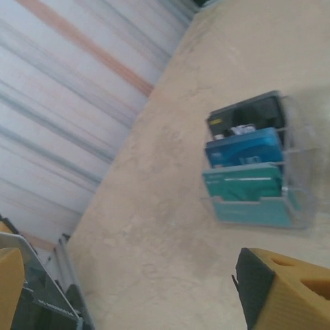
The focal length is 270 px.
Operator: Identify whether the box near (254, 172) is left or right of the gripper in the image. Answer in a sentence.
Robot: The box near (254, 172) is positioned to the gripper's right.
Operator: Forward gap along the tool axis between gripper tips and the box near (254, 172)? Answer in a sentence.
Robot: The approach depth from the fingertips to the box near (254, 172) is about 16.2 cm.
